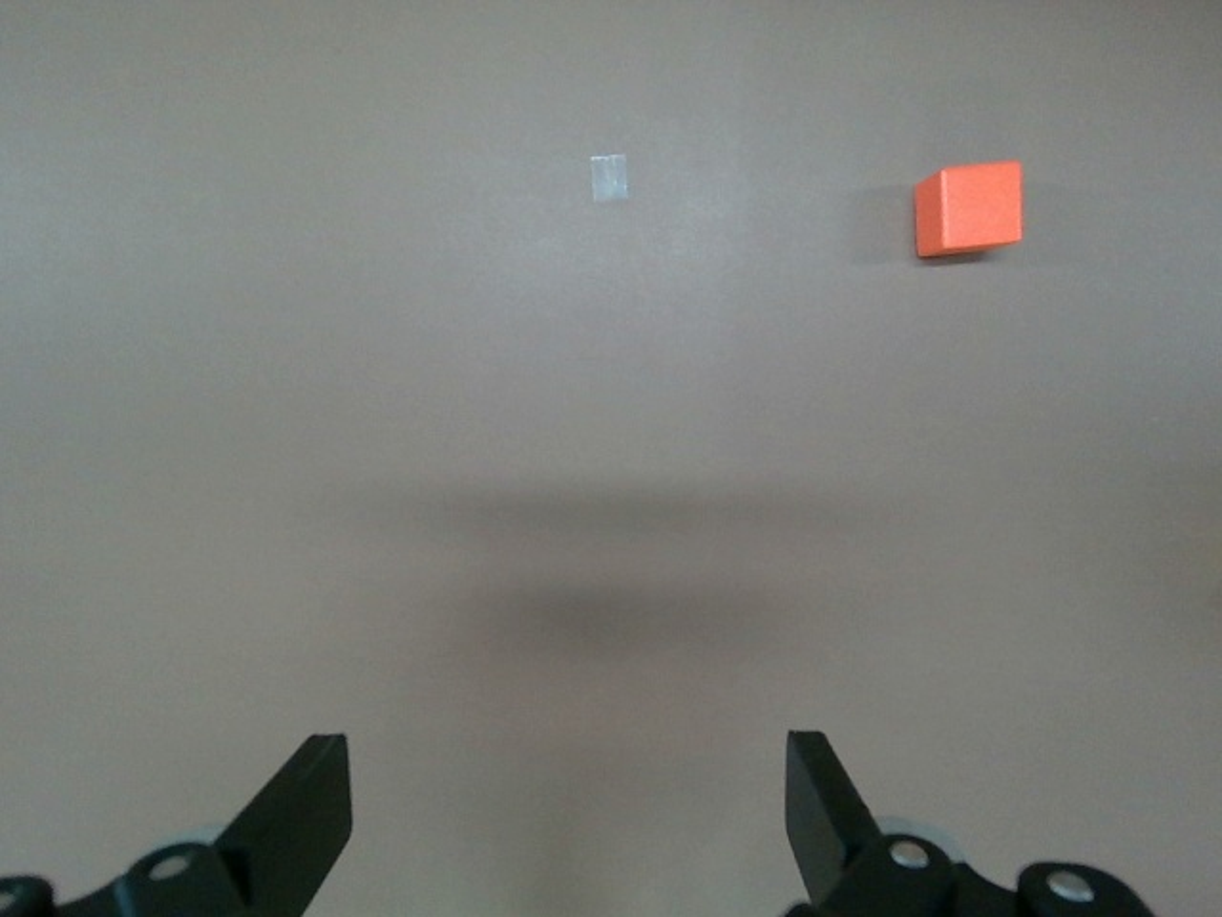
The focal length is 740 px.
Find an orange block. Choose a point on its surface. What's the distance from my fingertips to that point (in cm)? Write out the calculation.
Where the fingertips would meet: pixel (570, 746), depth ≈ 16.4 cm
Orange block: pixel (967, 207), depth ≈ 45.9 cm
Ahead = object depth − fingertip depth = 45.9 − 16.4 = 29.5 cm
Right of the fingertips ≈ 22.9 cm
Down from the fingertips ≈ -22.4 cm
Total distance = √(ahead² + right² + down²) = √(29.5² + 22.9² + (-22.4)²) = 43.5 cm
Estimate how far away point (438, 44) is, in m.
0.492
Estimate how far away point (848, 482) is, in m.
0.531
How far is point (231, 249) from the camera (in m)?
0.520
